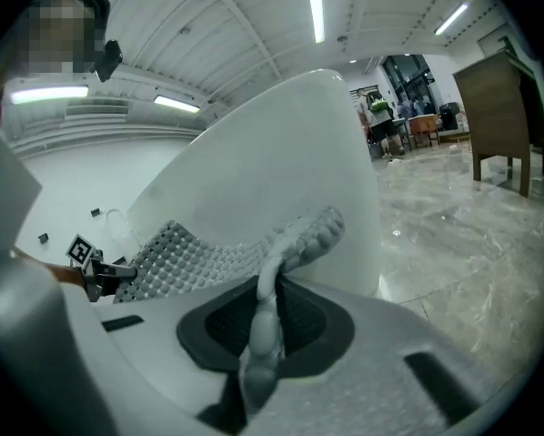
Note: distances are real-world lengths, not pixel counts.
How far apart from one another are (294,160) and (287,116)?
9.3 centimetres

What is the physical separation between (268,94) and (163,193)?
0.510m

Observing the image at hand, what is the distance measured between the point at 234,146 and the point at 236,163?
0.042 metres

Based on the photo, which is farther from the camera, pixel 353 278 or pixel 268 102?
pixel 353 278

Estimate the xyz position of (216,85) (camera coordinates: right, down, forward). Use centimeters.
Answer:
(-132.1, -312.8, 227.7)

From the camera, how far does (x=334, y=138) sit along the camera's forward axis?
0.233 m

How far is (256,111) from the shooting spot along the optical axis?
0.818 ft

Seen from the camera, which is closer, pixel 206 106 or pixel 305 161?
pixel 305 161

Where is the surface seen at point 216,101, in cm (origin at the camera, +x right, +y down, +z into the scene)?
(-142.3, -300.1, 270.9)

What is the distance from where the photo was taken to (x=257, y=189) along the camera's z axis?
0.329 m

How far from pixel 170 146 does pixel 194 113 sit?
46.56 inches

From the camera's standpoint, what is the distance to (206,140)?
12.26 inches

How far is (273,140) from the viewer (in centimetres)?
26.8

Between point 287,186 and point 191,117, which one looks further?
point 191,117

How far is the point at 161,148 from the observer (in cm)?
290.6

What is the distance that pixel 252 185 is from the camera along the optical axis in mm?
328

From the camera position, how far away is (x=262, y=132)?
26.6cm

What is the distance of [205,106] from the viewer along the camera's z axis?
9.602 ft

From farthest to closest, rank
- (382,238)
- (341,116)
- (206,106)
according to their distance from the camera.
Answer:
(206,106) → (382,238) → (341,116)

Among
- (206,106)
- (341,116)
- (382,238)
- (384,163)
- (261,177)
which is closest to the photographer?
(341,116)

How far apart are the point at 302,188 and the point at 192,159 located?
1.064ft

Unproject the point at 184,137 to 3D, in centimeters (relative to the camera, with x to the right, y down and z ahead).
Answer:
(-285.2, -256.8, 356.3)

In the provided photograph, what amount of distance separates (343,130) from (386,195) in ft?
3.177
